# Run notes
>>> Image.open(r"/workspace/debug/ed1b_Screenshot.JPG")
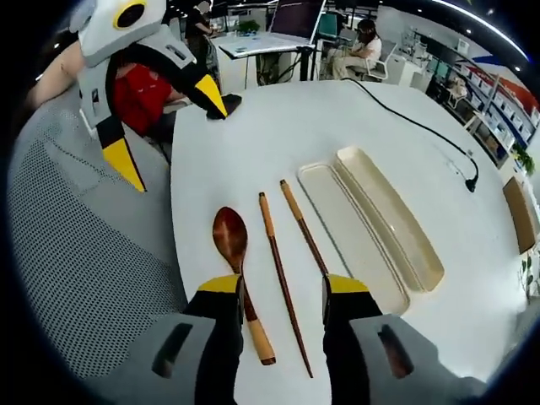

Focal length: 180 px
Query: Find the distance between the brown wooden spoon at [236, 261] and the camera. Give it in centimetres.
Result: 17.9 cm.
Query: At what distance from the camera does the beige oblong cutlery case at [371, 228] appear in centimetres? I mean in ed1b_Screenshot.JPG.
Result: 20.6 cm.
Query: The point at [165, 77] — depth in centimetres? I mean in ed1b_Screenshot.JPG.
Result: 12.1 cm.
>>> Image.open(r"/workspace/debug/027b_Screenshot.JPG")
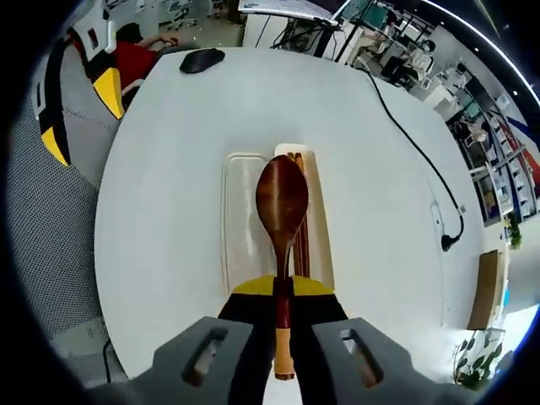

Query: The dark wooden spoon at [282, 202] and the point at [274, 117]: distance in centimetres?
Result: 17.0 cm.
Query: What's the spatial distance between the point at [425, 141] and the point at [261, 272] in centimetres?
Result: 54.7 cm.
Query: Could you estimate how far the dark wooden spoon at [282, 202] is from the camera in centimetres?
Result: 13.1 cm.
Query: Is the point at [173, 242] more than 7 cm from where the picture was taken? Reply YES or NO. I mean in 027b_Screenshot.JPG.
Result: YES.
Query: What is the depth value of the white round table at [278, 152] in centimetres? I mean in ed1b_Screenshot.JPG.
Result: 28.4 cm.
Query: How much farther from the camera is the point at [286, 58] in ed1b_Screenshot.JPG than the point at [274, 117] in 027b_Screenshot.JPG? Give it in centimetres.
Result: 149.6 cm.
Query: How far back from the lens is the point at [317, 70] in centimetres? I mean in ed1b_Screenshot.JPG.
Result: 166.8 cm.
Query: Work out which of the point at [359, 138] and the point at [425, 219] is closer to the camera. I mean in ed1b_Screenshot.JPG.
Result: The point at [425, 219].
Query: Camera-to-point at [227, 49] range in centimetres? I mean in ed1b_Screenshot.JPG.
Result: 42.3 cm.
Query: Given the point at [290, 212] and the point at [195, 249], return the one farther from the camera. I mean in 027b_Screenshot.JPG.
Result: The point at [195, 249].
